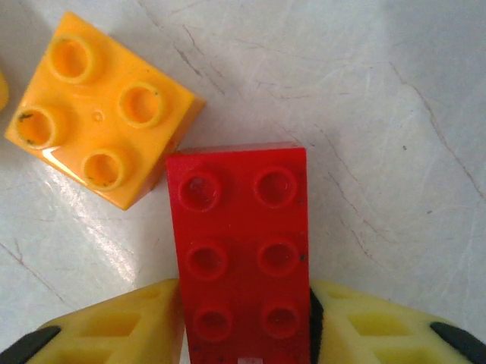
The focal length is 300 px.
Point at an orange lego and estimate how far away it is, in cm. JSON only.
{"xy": [100, 115], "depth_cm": 6.5}
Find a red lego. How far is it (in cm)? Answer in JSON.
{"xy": [238, 197], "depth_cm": 6.7}
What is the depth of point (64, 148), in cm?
6.6
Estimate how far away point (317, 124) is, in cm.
8.3
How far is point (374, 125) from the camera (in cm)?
8.3
